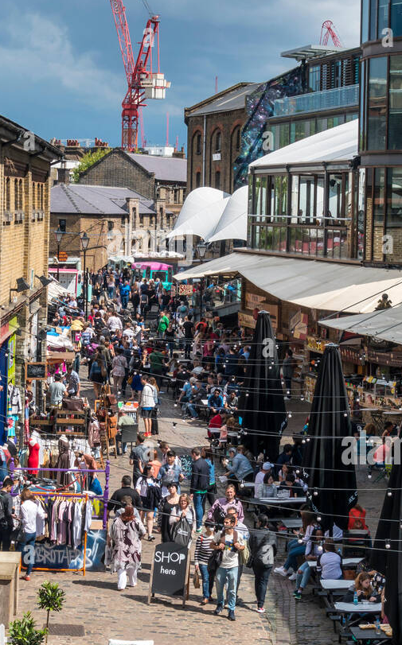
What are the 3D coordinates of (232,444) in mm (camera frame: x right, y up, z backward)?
(673, -2654, -24885)

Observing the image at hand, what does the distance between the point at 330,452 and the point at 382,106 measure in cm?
1449

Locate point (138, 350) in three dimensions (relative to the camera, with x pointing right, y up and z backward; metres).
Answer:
(-1.87, -0.84, -34.13)

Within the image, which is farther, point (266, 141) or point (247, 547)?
point (266, 141)

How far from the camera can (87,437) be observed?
80.7 feet

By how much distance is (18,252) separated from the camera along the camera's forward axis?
2606cm

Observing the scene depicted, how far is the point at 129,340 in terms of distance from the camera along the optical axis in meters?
36.2

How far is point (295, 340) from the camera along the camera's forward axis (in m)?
34.4

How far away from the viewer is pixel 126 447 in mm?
26224

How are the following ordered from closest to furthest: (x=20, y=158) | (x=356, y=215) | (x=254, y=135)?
(x=20, y=158) < (x=356, y=215) < (x=254, y=135)

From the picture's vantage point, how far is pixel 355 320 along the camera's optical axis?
2368cm

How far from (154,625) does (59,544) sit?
2795mm

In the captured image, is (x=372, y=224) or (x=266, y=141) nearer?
(x=372, y=224)

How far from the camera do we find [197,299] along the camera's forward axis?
51448 millimetres

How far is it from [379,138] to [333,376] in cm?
1326

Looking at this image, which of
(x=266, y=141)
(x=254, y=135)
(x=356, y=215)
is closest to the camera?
(x=356, y=215)

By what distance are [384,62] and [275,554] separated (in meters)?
16.2

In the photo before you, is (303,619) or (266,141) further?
(266,141)

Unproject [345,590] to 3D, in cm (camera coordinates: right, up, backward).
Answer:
(193, -360, -1546)

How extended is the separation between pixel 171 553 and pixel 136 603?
837 millimetres

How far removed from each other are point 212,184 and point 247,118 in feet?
24.0

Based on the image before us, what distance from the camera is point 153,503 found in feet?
64.5

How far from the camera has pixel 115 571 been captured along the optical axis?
54.8ft
